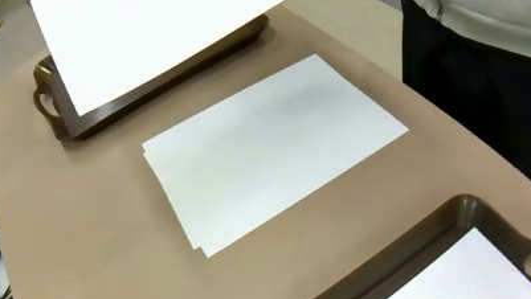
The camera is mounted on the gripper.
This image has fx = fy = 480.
Operator: What's the span of the white sheet at pixel (248, 156) along its longest direction? Give it in cm. Leave out the unit.
Robot: 29.6
Operator: Tell me the distance from the viewpoint to the white sheet at pixel (248, 156). Give it in cm. Leave out the unit.
Robot: 61.3
